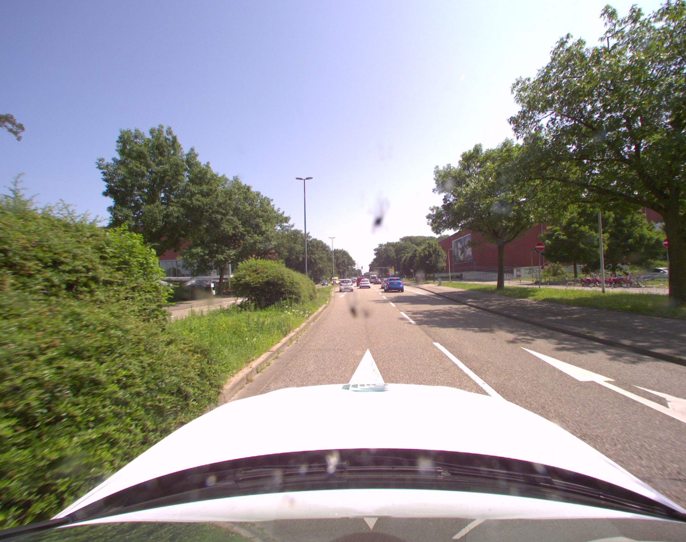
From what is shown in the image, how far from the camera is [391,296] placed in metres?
22.8

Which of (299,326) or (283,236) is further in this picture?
(283,236)

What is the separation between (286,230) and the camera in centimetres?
4730

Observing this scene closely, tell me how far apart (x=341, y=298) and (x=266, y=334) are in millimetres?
15944

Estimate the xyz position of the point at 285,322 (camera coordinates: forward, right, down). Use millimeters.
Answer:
(8003, -1561, 1409)

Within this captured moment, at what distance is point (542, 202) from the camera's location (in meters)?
13.1

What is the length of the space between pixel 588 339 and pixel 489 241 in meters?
14.7

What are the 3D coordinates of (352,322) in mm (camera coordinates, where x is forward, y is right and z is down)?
(9597, 372, 1744)

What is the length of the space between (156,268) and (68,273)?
3.99ft

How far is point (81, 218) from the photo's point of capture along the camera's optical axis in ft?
11.5

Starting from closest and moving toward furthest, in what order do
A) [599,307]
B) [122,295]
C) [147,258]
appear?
[122,295] → [147,258] → [599,307]

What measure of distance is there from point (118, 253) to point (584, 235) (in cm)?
3616

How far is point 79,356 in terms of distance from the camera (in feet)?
6.58

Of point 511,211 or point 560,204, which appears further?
point 511,211

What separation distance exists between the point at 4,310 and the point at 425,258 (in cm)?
5416

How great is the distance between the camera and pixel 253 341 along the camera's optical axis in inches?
206

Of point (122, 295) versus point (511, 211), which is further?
point (511, 211)

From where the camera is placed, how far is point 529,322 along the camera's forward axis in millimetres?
8650

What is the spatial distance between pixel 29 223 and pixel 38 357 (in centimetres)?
183

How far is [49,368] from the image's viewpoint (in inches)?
71.9

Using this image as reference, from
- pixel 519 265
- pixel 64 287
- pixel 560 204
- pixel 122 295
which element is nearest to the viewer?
pixel 64 287

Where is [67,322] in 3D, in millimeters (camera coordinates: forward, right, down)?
(2153, -1953, 368)

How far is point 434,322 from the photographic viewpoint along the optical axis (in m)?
9.43
